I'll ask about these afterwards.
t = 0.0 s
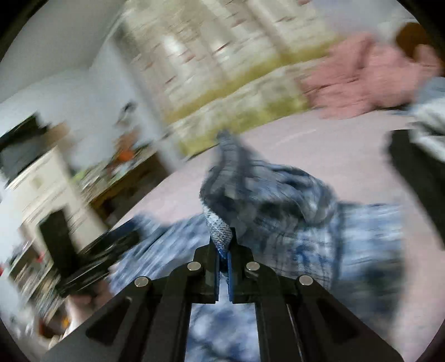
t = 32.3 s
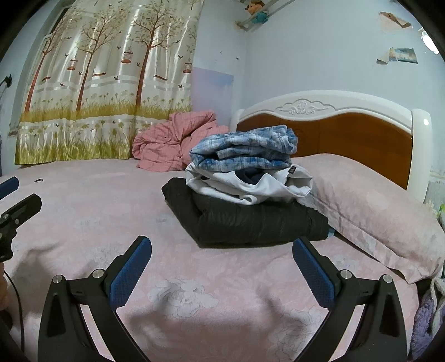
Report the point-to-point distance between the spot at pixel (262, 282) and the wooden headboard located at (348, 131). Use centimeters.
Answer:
74.9
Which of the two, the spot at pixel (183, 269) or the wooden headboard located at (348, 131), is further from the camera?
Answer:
wooden headboard located at (348, 131)
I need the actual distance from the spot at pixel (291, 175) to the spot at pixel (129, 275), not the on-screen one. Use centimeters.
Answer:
29.1
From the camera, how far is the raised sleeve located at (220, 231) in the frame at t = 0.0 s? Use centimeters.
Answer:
10.4
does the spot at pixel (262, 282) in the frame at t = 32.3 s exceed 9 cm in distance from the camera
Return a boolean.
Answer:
True
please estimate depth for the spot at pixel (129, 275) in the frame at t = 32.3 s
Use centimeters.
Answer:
7.1
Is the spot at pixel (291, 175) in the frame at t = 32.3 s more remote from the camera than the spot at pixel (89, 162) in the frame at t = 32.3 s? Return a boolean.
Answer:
False
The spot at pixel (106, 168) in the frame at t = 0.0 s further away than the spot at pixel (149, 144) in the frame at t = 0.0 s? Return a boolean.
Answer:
False
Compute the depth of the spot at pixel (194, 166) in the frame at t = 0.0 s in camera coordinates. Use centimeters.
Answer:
106.5
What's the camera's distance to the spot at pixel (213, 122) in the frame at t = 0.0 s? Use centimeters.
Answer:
126.2
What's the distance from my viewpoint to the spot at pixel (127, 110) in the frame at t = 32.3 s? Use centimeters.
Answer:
96.4
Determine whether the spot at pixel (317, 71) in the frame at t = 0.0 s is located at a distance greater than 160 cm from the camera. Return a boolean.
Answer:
False
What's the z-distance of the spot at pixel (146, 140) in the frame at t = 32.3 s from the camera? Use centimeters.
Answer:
98.5
